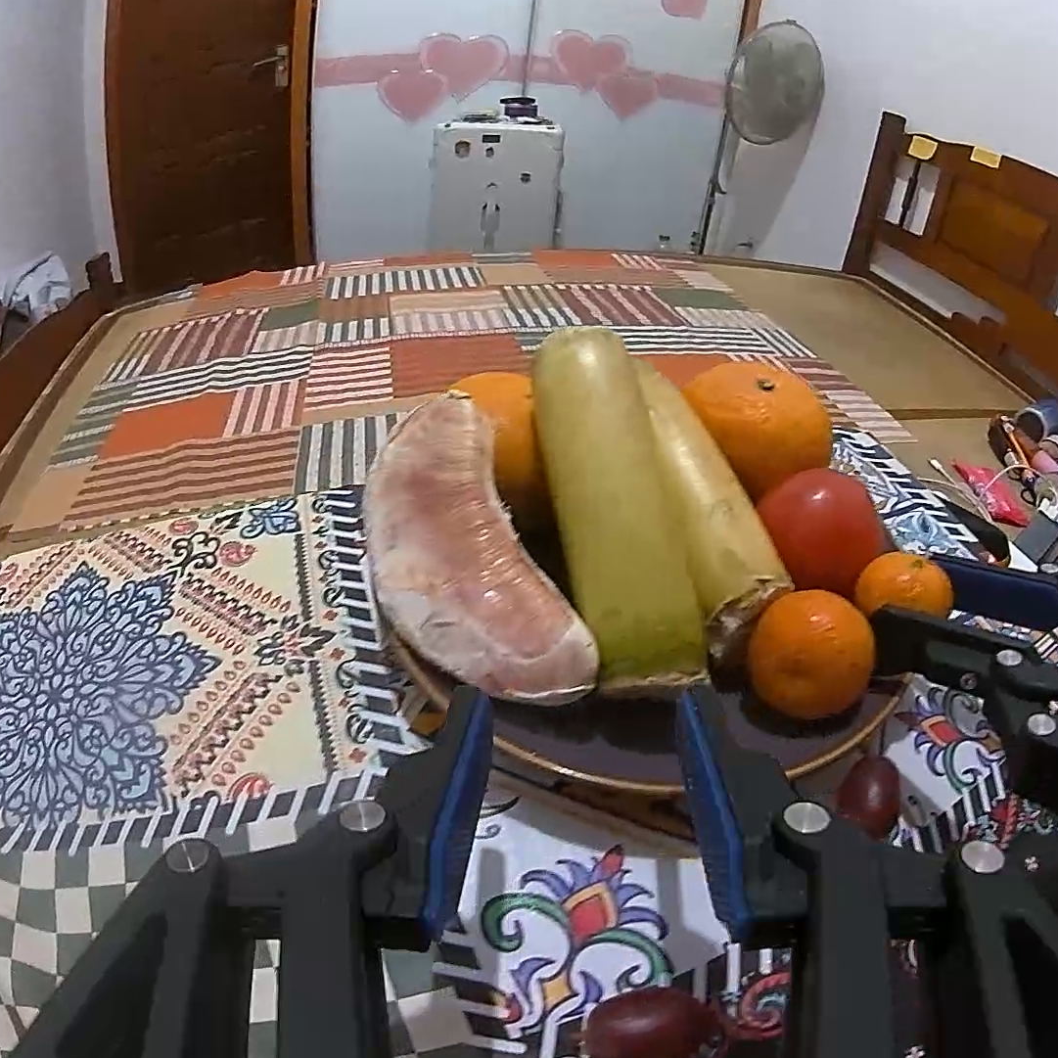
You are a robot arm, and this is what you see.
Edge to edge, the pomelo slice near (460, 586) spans 0.045 m.
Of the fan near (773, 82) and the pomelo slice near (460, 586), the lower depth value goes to the pomelo slice.
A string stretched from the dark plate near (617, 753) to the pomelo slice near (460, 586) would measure 0.061 m.
